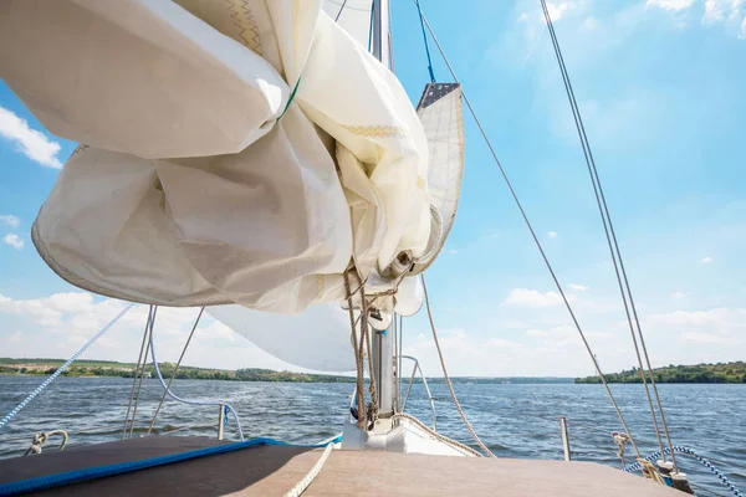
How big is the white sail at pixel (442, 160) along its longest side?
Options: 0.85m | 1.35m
0.85m
